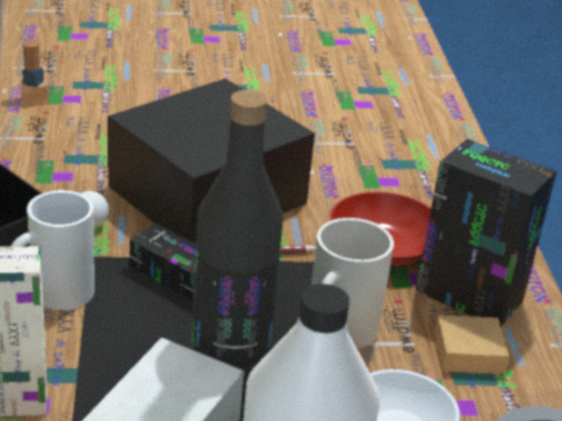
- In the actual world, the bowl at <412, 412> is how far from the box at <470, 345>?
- 104 millimetres
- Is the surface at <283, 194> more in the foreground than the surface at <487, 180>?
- no
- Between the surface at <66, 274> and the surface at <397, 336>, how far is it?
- 344 millimetres
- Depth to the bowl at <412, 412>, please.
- 1070 millimetres
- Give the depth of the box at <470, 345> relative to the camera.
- 1130 millimetres
